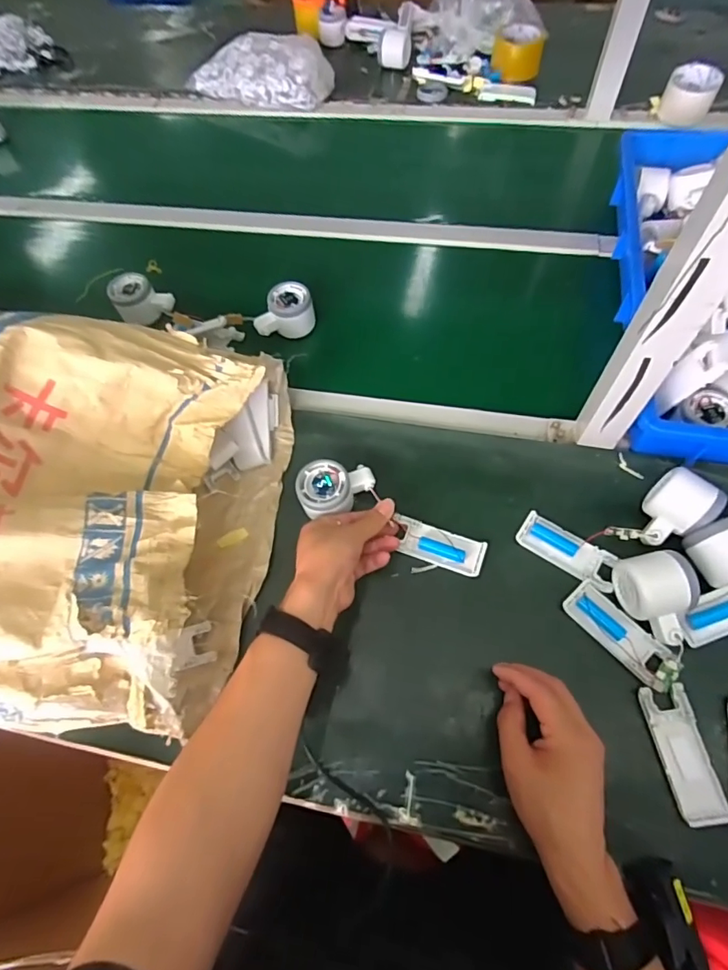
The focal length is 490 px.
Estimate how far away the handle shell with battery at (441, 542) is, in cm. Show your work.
Opposite edges: (394, 517), (487, 548)
Actual size ≈ 10.5 cm
Size in pixels = √((487 - 394)² + (548 - 517)²) = 98 px
Distance from the camera = focal length × actual size / size in pixels = 490 × 10.5 / 98 = 52.5 cm
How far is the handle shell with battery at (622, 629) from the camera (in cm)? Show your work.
Opposite edges: (571, 593), (675, 681)
Actual size ≈ 13.0 cm
Size in pixels = √((675 - 571)² + (681 - 593)²) = 136 px
Distance from the camera = focal length × actual size / size in pixels = 490 × 13.0 / 136 = 46.8 cm
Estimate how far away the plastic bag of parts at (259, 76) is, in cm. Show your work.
Opposite edges: (191, 75), (334, 85)
Actual size ≈ 28.5 cm
Size in pixels = √((334 - 191)² + (85 - 75)²) = 143 px
Distance from the camera = focal length × actual size / size in pixels = 490 × 28.5 / 143 = 97.7 cm
